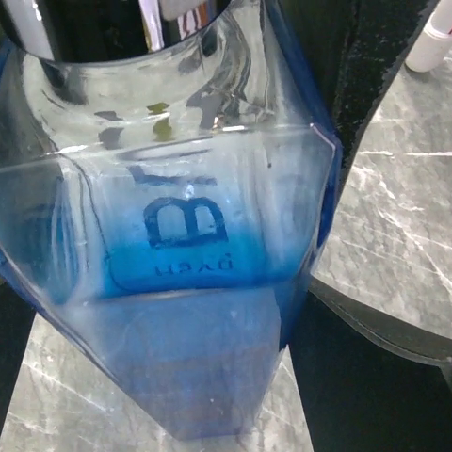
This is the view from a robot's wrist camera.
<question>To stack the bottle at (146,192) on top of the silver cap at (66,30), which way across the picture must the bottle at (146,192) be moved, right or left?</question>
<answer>left</answer>
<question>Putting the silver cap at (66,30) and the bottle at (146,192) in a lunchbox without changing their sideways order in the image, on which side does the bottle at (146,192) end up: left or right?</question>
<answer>right</answer>
